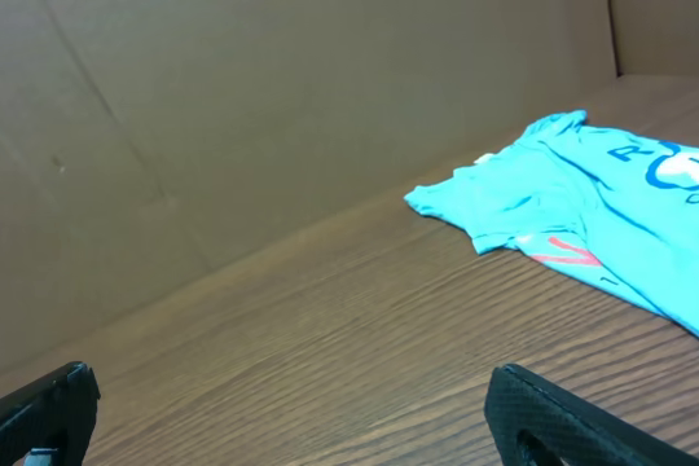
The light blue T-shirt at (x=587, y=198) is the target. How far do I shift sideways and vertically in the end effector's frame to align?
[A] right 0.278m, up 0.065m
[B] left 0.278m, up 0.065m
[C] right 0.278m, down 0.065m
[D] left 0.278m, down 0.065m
C
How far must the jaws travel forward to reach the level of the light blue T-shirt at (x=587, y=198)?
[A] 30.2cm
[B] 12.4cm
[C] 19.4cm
A
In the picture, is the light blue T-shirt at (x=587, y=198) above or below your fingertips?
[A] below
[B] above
B
